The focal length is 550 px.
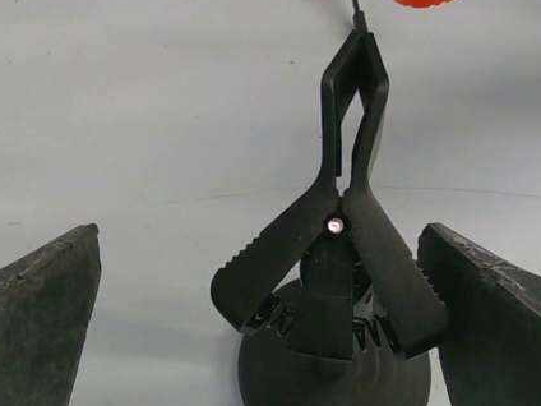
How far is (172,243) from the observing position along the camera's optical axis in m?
0.370

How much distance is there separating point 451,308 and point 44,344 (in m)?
0.087

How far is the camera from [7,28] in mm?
466

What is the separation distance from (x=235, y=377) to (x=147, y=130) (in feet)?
0.618

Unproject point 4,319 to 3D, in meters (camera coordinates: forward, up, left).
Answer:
(0.095, -0.020, 0.046)

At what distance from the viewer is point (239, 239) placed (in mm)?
366

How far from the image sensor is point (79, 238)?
134 mm

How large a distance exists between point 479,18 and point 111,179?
30.6 cm

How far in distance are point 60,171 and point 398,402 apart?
0.277 metres

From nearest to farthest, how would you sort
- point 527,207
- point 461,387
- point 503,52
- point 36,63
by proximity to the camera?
point 461,387, point 527,207, point 503,52, point 36,63

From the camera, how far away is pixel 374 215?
124 mm

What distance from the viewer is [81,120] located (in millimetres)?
418

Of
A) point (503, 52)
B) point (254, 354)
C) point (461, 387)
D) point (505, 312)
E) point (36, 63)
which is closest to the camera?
point (505, 312)

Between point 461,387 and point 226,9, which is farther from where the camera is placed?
point 226,9

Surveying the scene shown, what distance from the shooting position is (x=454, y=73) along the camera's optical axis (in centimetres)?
40.2

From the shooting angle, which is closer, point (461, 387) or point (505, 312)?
point (505, 312)

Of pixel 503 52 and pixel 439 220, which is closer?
pixel 439 220

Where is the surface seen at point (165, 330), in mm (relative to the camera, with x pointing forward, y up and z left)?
(347, -79, 66)

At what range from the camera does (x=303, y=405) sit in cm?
30.9

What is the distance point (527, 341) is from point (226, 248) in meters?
0.285

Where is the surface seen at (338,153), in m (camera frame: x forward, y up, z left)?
(0.132, 0.012, -0.016)

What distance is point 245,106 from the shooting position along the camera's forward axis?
40.9cm

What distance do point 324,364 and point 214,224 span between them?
117 mm
